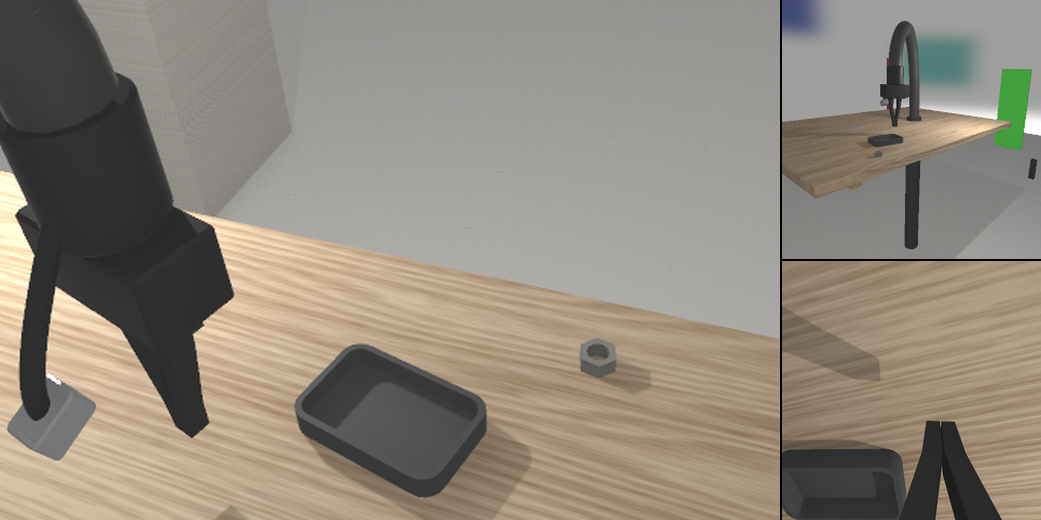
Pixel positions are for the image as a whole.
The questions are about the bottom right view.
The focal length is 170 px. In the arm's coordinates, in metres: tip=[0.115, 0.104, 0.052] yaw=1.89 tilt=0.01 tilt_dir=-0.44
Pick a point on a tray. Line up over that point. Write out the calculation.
Tray: pixel (839, 486)
Going straight down, the gripper lands at: (937, 400)
Gap right in the picture ≈ -0.101 m
Gap up in the picture ≈ -0.114 m
Picture right, in the arm's axes = (cos(yaw), sin(yaw)) = (cos(1.89), sin(1.89)) = (-0.314, 0.949)
Picture up, in the arm's axes = (-sin(yaw), cos(yaw)) = (-0.949, -0.314)
Move = gap right × picture right + gap up × picture up = -0.101 × (-0.314, 0.949) + (-0.114) × (-0.949, -0.314) = (0.140, -0.060) m
Target = tip + move = (0.115, 0.104) + (0.140, -0.060) = (0.255, 0.044) m
Distance to move = √(0.140² + (-0.060)²) = 0.152 m
Lined up before the move (within 0.02 m)? 0.152 ≥ 0.02, so no
